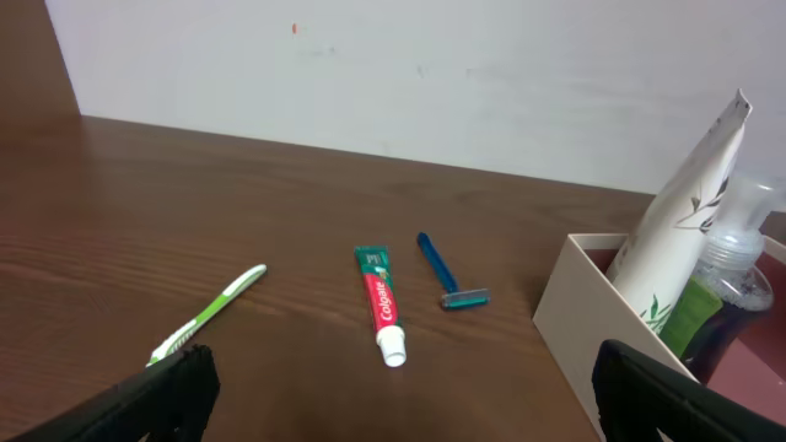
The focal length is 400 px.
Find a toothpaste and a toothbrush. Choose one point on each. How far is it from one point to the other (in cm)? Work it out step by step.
Toothpaste: pixel (372, 253), depth ≈ 39.2 cm
Toothbrush: pixel (249, 276), depth ≈ 34.5 cm
Offset in the image plane ≈ 10.5 cm
Depth offset = 39.2 - 34.5 = 4.7 cm
Distance = √(offset in the image plane² + depth offset²) = √(10.5² + 4.7²) = 11.5 cm
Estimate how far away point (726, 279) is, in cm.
26.3
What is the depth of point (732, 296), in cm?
25.9
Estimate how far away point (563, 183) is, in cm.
61.2
